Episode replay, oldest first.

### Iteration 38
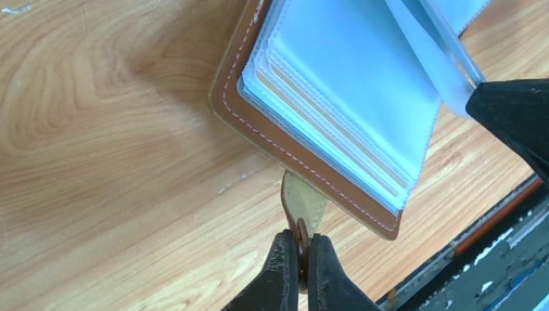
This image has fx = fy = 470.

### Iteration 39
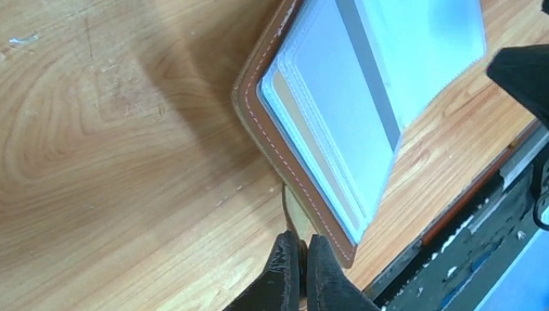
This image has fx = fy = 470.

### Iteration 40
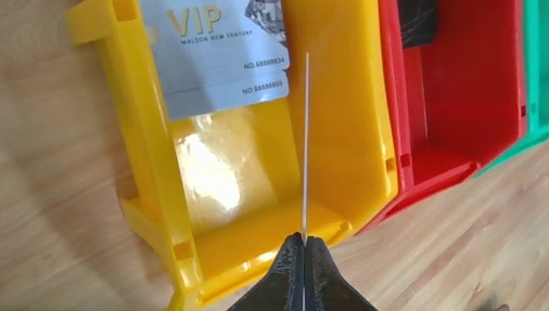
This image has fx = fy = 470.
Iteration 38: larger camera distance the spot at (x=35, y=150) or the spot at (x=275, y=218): The spot at (x=275, y=218)
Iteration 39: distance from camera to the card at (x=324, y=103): 7 in
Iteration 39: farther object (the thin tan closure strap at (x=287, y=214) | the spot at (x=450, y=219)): The spot at (x=450, y=219)
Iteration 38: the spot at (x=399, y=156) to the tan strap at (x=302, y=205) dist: 2 in
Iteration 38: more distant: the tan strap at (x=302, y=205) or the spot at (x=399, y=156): The spot at (x=399, y=156)
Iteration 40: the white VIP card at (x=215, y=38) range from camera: 9 in
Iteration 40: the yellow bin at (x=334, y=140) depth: 10 in
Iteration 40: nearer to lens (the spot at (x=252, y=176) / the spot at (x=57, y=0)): The spot at (x=57, y=0)
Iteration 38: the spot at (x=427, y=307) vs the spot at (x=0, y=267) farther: The spot at (x=427, y=307)
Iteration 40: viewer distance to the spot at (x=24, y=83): 9 in
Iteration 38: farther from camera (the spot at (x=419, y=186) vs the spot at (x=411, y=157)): The spot at (x=419, y=186)
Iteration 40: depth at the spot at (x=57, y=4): 9 in
